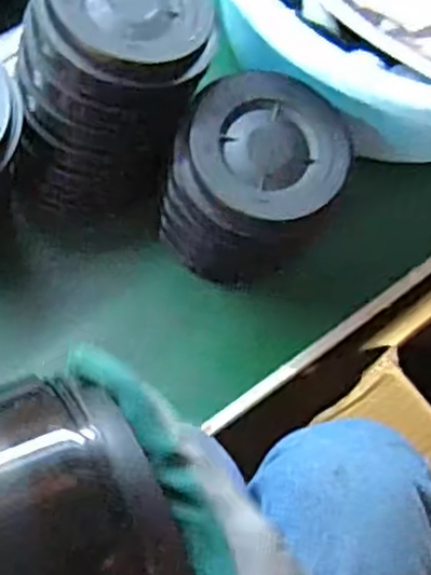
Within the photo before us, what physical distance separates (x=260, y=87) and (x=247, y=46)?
31 mm

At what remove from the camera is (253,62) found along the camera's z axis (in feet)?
1.838

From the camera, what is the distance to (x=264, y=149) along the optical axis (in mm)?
538

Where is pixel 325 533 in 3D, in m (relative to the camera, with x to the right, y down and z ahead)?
(0.061, 0.137, 0.406)

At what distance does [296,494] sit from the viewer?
423 millimetres

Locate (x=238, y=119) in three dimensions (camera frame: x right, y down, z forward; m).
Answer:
(0.012, -0.110, 0.540)

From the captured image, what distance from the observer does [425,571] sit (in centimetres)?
41.3

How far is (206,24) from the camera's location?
20.86 inches

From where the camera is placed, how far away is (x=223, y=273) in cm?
60.3

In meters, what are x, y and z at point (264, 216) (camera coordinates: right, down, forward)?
(0.030, -0.044, 0.524)

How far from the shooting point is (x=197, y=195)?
0.524 meters

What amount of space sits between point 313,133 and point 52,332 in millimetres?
247

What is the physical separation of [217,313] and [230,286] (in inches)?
0.93

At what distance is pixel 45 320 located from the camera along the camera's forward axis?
23.79 inches

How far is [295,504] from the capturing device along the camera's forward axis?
42.0 centimetres

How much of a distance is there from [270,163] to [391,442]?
207mm
